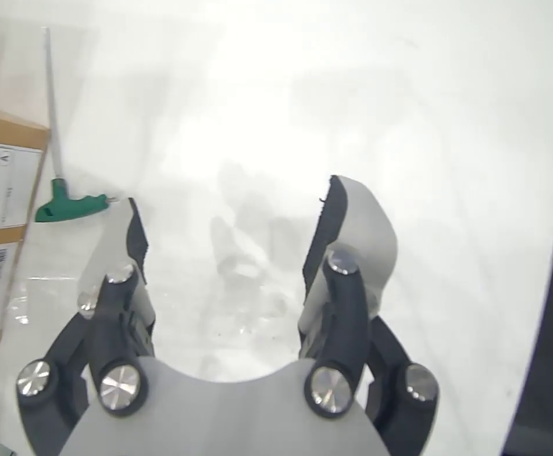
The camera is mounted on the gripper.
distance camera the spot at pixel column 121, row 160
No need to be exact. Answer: 0.21 m
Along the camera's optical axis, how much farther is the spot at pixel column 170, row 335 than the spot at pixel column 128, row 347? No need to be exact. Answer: 0.15 m
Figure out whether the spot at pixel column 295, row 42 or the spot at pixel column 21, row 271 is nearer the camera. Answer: The spot at pixel column 295, row 42
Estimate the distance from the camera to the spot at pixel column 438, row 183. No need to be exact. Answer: 0.18 m
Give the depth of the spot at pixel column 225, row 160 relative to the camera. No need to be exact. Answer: 0.20 m
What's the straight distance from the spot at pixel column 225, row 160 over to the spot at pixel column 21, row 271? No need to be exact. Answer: 0.23 m
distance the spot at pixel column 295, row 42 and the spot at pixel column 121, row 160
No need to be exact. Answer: 0.16 m
